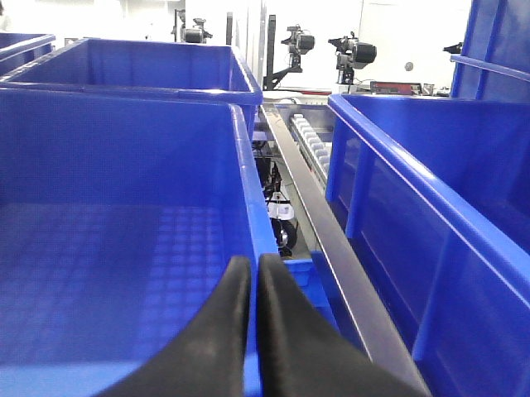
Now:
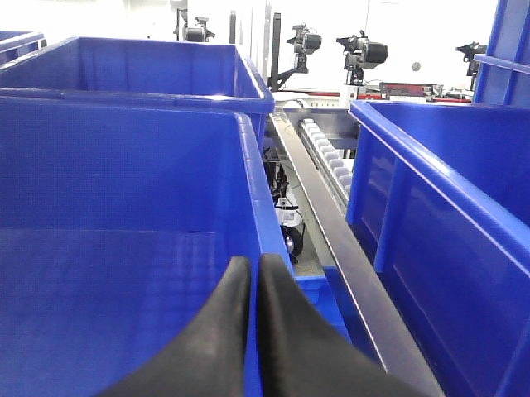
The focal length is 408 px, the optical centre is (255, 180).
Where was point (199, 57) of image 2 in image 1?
[198, 57]
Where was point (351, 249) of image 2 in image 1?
[326, 218]
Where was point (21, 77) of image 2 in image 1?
[41, 74]
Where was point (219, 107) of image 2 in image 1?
[216, 99]
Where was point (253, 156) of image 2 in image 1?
[243, 140]
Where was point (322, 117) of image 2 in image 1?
[311, 113]
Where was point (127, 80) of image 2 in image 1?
[130, 78]
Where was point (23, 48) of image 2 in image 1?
[39, 49]
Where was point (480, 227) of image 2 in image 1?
[412, 185]
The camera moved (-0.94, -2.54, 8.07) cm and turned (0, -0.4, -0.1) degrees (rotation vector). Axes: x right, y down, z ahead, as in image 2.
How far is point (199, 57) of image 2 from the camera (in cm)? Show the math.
Match in image 1: (198, 57)
Lens distortion: small
With the camera's turn undone = (198, 57) rotated by (0, 0.4, 0.1) degrees = (201, 57)
Disparity in x = 201 - 199 = 2 px, too small to triangulate
Depth by eye: about 88.6 cm
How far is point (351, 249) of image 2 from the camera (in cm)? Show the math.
Match in image 1: (326, 218)
Lens distortion: small
With the camera's turn undone = (326, 218) rotated by (0, 0.4, 0.1) degrees = (329, 218)
Disparity in y = 218 - 249 = -31 px
Pixels from centre = 218 - 180 = 38 px
Depth = (focal length * move down - pixels from centre * move ahead) / disparity = (408 * (-2.54) - 38 * 8.07) / (-31) = (-1036.32 - 306.66) / (-31) = -1342.98 / (-31) = 43.3 cm
